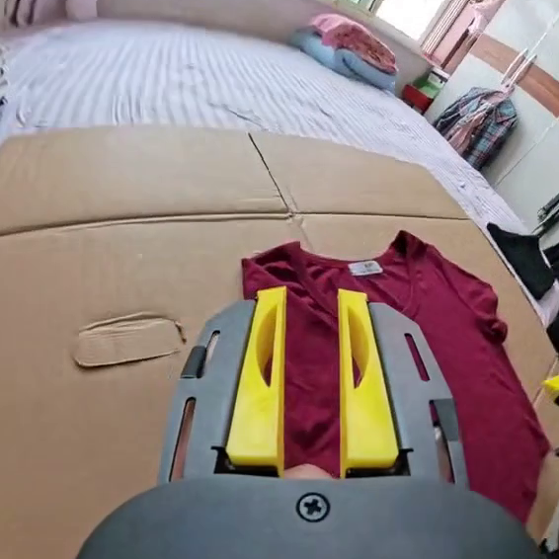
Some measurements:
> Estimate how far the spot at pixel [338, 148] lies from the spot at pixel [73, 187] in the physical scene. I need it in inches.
~29.3in
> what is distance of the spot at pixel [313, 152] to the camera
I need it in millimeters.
~755mm
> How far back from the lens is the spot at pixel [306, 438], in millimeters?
~307mm
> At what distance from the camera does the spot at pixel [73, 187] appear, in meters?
~0.413m
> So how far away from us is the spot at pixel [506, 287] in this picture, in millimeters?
~753mm
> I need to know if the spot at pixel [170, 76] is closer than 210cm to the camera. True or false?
true
